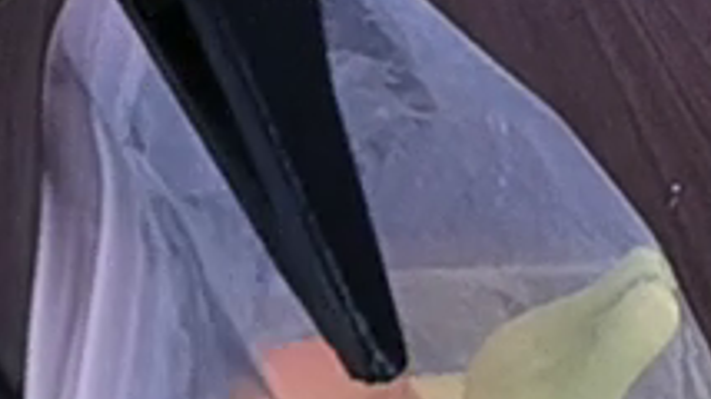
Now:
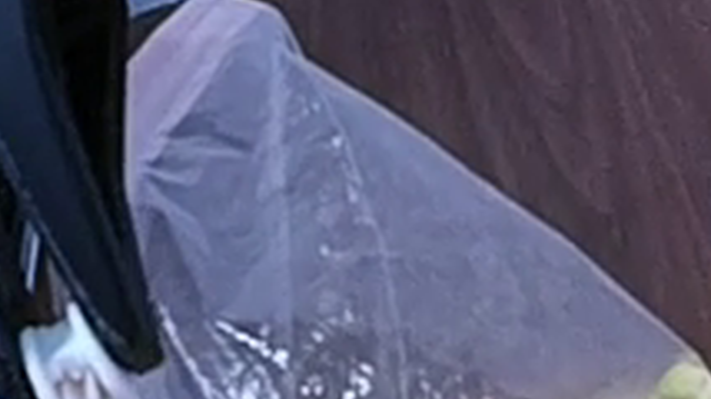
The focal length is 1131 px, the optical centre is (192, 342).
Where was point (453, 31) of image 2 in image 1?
out of view
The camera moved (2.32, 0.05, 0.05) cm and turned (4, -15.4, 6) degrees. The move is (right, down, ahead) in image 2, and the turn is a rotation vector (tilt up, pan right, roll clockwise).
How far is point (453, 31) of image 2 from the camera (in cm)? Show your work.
Match in image 1: out of view, so can't triangulate
Depth by eye ~ 55.9 cm
